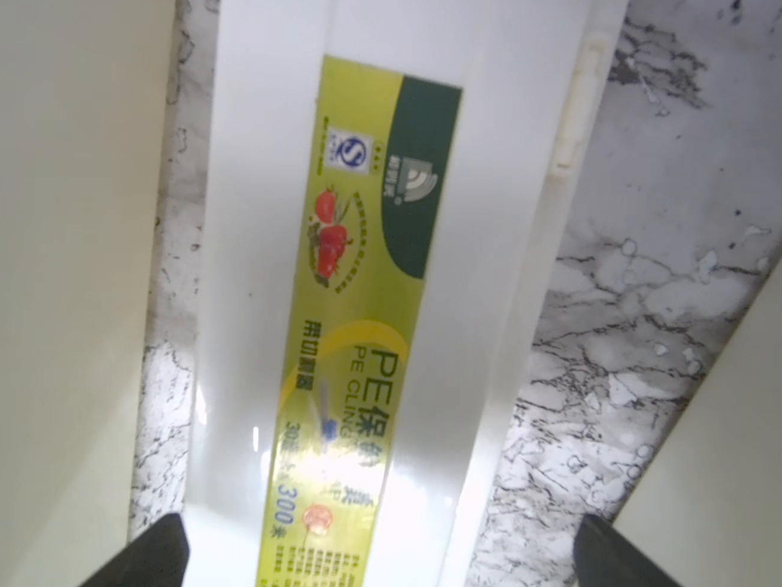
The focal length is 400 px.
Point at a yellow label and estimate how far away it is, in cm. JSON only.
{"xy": [383, 124], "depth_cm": 7.9}
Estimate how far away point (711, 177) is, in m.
0.125
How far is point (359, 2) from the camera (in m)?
0.074
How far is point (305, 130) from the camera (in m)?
0.079
